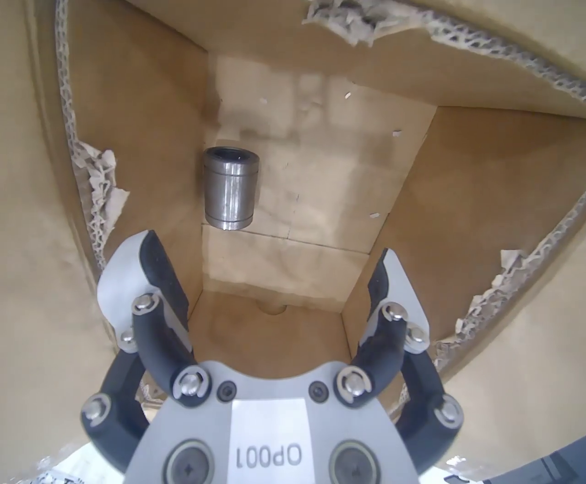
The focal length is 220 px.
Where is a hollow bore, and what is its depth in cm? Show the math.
Location: (231, 192)
Edge pixels: (203, 188), (258, 188)
Size in pixels = 258 − 203 = 55 px
Physical size ≈ 5.1 cm
Distance = focal length × physical size ÷ size in pixels = 220 × 5.1 ÷ 55 = 20.4 cm
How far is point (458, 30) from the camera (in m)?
0.062
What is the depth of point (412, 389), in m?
0.075
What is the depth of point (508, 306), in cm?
11.6
